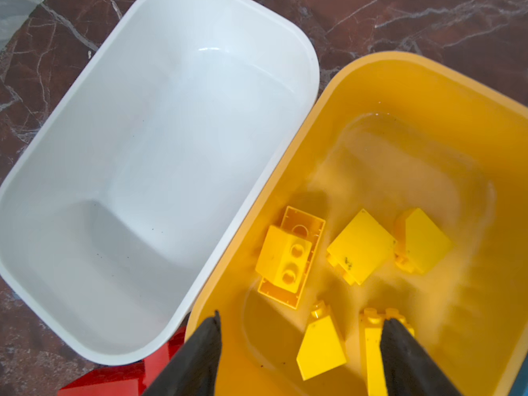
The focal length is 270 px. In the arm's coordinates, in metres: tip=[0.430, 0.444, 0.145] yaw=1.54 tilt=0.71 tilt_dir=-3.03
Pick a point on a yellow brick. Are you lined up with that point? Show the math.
Yellow brick: at (361, 248)
Where the gripper would land if it went straight down: (314, 281)
Offset right in the picture ≈ 0.035 m
Offset up in the picture ≈ 0.025 m
Picture right, in the arm's axes = (cos(yaw), sin(yaw)) = (cos(1.54), sin(1.54)) = (0.031, 1.000)
Picture up, in the arm's axes = (-sin(yaw), cos(yaw)) = (-1.000, 0.031)
Move = offset right · picture right + offset up · picture up = 0.035 · (0.031, 1.000) + 0.025 · (-1.000, 0.031) = (-0.024, 0.036) m
Goal = tip + move = (0.430, 0.444) + (-0.024, 0.036) = (0.406, 0.480) m
Length of the move = √((-0.024)² + 0.036²) = 0.043 m
Lined up (within 0.02 m)? 0.043 ≥ 0.02, so no
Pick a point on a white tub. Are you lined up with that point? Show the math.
White tub: at (131, 187)
Where the gripper would land if it went straight down: (314, 281)
Offset right in the picture ≈ -0.167 m
Offset up in the picture ≈ 0.077 m
Picture right, in the arm's axes = (cos(yaw), sin(yaw)) = (cos(1.54), sin(1.54)) = (0.031, 1.000)
Picture up, in the arm's axes = (-sin(yaw), cos(yaw)) = (-1.000, 0.031)
Move = offset right · picture right + offset up · picture up = -0.167 · (0.031, 1.000) + 0.077 · (-1.000, 0.031) = (-0.082, -0.165) m
Goal = tip + move = (0.430, 0.444) + (-0.082, -0.165) = (0.348, 0.279) m
Length of the move = √((-0.082)² + (-0.165)²) = 0.184 m
Lined up (within 0.02 m)? 0.184 ≥ 0.02, so no
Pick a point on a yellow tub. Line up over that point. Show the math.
Yellow tub: at (408, 138)
Where the gripper would land if it went straight down: (314, 281)
Offset right in the picture ≈ 0.083 m
Offset up in the picture ≈ 0.109 m
Picture right, in the arm's axes = (cos(yaw), sin(yaw)) = (cos(1.54), sin(1.54)) = (0.031, 1.000)
Picture up, in the arm's axes = (-sin(yaw), cos(yaw)) = (-1.000, 0.031)
Move = offset right · picture right + offset up · picture up = 0.083 · (0.031, 1.000) + 0.109 · (-1.000, 0.031) = (-0.106, 0.086) m
Goal = tip + move = (0.430, 0.444) + (-0.106, 0.086) = (0.324, 0.530) m
Length of the move = √((-0.106)² + 0.086²) = 0.136 m
Lined up before the move (within 0.02 m)? 0.136 ≥ 0.02, so no
